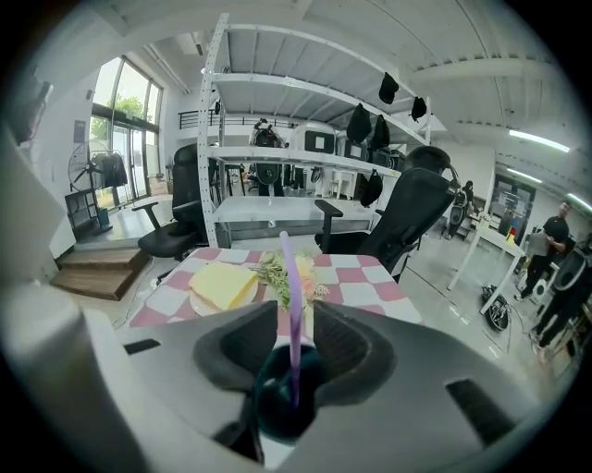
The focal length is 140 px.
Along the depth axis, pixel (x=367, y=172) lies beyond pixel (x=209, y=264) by 76 cm.
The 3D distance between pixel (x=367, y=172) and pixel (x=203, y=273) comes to 131 cm.
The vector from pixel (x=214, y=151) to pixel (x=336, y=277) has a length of 80 cm.
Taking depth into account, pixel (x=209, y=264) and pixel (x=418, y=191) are 70 cm apart.
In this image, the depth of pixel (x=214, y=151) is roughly 60 cm.
